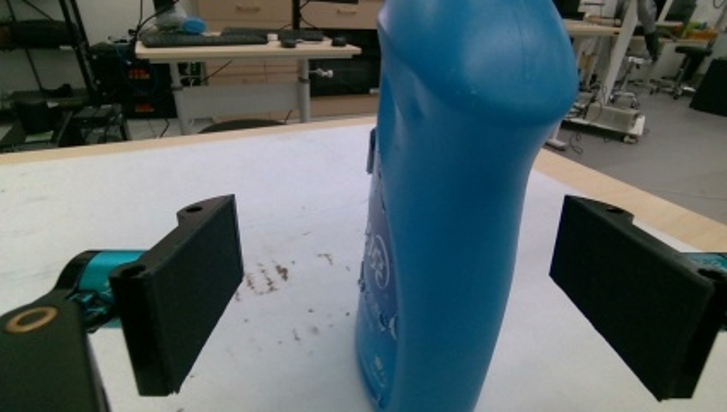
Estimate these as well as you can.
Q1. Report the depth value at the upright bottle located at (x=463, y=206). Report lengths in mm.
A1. Around 105mm.

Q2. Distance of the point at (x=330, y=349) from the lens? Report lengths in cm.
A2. About 19.8cm from the camera.

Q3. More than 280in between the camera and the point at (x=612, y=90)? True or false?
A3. false

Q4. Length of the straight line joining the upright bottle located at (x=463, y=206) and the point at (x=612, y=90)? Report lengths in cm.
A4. Around 354.9cm, point to point.

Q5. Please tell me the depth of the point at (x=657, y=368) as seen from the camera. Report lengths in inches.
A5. 2.8in from the camera.

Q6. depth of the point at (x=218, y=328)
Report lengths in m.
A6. 0.204m from the camera.

